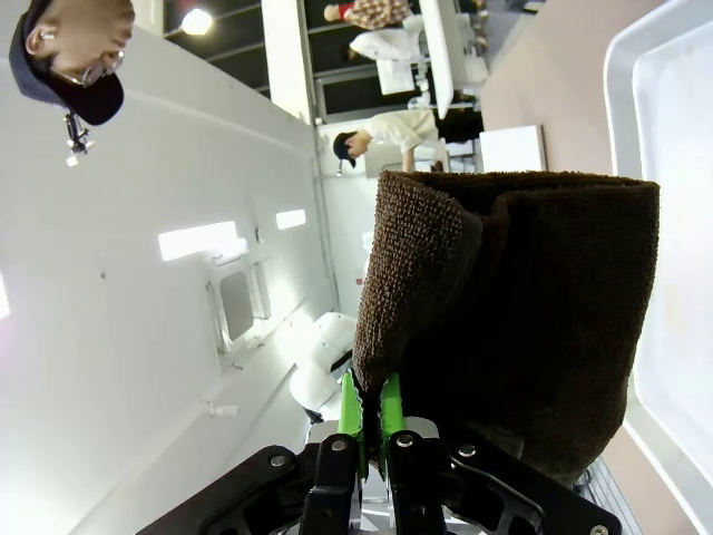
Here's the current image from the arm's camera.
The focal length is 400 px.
* **distance the spot at pixel (404, 32) to the brown cloth @ (535, 312):** 4.65 meters
* **distance the spot at pixel (159, 287) to the spot at pixel (332, 77):** 4.14 meters
* **distance the spot at pixel (248, 320) to the spot at pixel (699, 230):** 3.39 meters
* **distance the spot at pixel (265, 381) to the spot at pixel (224, 376):** 0.69 meters
* **the spot at pixel (699, 230) depth estimate:** 0.23 meters
